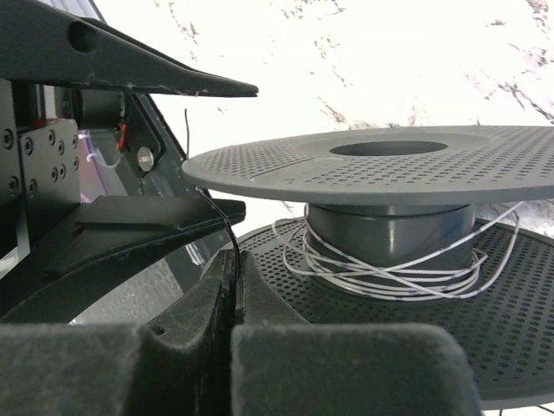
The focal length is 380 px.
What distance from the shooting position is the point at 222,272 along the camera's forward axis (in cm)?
11.3

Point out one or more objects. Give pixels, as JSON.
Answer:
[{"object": "black cable", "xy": [230, 234]}]

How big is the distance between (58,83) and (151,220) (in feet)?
0.21

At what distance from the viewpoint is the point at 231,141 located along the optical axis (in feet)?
1.25

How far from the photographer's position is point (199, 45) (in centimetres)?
37.8

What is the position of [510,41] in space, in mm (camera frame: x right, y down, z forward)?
(141, -101, 236)

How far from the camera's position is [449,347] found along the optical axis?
0.03 m

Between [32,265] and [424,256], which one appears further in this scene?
[424,256]

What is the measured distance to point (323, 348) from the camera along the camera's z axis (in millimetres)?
32

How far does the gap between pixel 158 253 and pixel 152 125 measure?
1.120 ft

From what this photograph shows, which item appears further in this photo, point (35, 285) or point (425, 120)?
point (425, 120)

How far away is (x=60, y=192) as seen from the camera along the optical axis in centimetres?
15.1

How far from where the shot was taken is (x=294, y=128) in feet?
1.10

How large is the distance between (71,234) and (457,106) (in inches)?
9.71

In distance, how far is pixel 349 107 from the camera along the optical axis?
0.30m

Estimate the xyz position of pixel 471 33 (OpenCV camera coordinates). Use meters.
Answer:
(0.123, -0.111, 0.246)

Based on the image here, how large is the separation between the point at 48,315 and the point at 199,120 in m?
0.32

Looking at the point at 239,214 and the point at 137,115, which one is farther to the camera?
the point at 137,115
